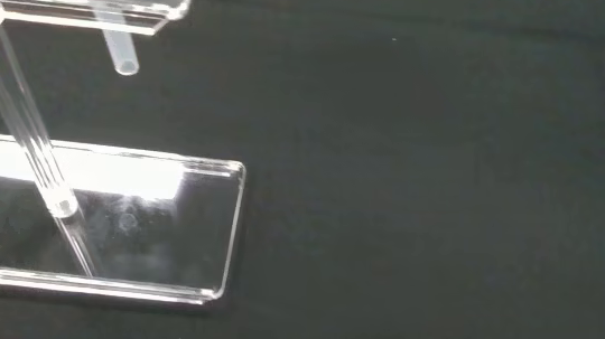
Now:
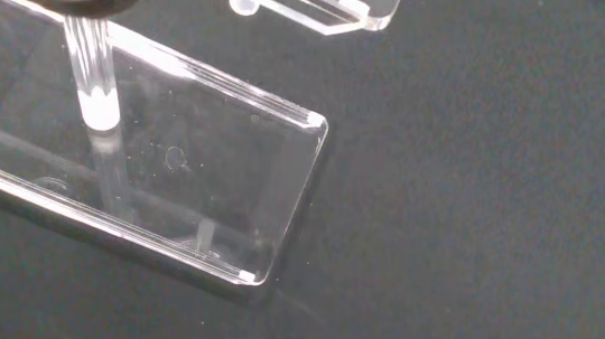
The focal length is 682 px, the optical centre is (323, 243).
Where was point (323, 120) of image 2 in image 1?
[239, 164]
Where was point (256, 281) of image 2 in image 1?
[214, 294]
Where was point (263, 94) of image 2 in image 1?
[188, 159]
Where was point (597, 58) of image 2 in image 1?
[450, 61]
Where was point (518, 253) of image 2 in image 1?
[426, 220]
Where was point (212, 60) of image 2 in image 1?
[144, 147]
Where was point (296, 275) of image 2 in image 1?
[248, 284]
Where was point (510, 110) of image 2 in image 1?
[390, 117]
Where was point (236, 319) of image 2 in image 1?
[207, 329]
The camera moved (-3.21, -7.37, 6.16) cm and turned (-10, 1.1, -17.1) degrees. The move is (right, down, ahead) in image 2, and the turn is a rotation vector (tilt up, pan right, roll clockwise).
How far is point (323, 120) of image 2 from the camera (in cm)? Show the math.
In image 1: (239, 164)
Lens distortion: small
With the camera's turn undone = (239, 164) rotated by (10, -1.1, 17.1) degrees = (269, 17)
Shift in y = 17 - 120 = -103 px
Pixels from centre = 17 - 243 = -226 px
Depth = (focal length * move down - pixels from centre * move ahead) / shift = (682 * (-7.37) - (-226) * 6.16) / (-103) = (-5026.34 - (-1392.16)) / (-103) = -3634.18 / (-103) = 35.3 cm
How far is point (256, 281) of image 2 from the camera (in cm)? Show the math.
In image 1: (214, 294)
Lens distortion: small
With the camera's turn undone = (214, 294) rotated by (10, -1.1, 17.1) degrees = (207, 140)
Shift in y = 140 - 281 = -141 px
Pixels from centre = 140 - 243 = -103 px
Depth = (focal length * move down - pixels from centre * move ahead) / shift = (682 * (-7.37) - (-103) * 6.16) / (-141) = (-5026.34 - (-634.48)) / (-141) = -4391.86 / (-141) = 31.1 cm
